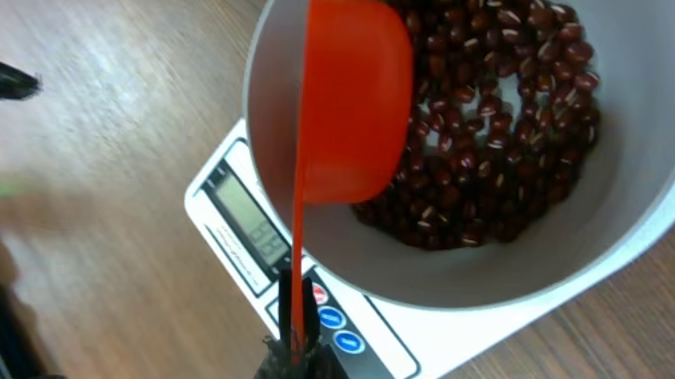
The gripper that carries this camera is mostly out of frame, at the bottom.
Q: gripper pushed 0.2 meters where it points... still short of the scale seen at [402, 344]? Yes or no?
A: No.
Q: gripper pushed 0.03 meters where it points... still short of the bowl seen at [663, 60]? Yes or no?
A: Yes.
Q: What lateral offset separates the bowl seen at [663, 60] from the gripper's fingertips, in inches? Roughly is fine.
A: 4 to the right
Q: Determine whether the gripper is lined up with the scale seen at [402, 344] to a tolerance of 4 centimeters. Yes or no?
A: No.
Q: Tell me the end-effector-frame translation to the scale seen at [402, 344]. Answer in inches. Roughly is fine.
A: 2 to the right; 3 down; 3 forward
